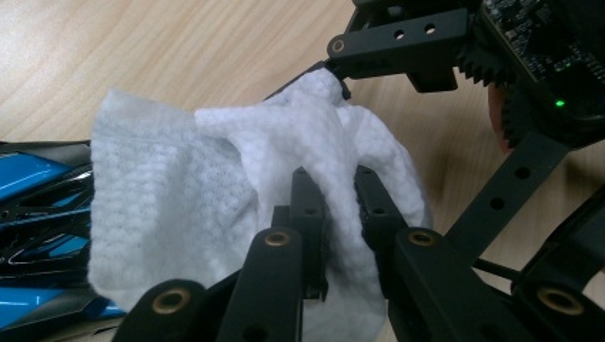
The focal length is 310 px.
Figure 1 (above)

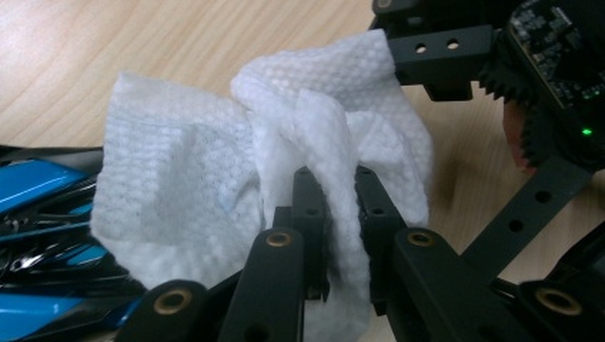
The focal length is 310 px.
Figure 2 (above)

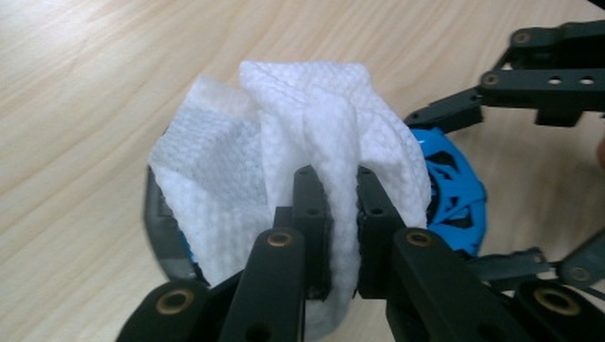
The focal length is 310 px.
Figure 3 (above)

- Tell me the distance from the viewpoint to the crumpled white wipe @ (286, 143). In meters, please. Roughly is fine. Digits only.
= 0.10
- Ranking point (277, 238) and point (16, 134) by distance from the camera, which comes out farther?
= point (16, 134)
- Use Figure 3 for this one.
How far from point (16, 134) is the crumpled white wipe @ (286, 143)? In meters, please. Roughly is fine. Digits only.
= 0.13
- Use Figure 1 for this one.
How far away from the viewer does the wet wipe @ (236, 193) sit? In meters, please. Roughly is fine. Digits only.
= 0.10
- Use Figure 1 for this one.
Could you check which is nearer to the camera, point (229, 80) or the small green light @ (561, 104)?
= small green light @ (561, 104)
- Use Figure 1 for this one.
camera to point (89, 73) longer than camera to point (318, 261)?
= Yes.
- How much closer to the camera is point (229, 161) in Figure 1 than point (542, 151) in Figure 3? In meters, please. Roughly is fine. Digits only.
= 0.09
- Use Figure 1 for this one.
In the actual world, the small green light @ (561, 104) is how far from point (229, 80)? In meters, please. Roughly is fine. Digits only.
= 0.14
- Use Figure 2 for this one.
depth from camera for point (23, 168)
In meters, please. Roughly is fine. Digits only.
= 0.10
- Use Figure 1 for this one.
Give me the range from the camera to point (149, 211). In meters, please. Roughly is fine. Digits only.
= 0.08
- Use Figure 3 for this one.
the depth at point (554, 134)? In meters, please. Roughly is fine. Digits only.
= 0.20
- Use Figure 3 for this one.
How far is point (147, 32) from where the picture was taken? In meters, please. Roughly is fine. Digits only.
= 0.18
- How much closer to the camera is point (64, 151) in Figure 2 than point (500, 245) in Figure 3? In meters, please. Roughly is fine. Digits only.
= 0.06
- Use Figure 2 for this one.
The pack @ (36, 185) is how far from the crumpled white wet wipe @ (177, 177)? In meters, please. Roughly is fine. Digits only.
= 0.05
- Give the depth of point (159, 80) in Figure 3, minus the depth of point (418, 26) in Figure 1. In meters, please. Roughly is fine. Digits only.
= 0.06
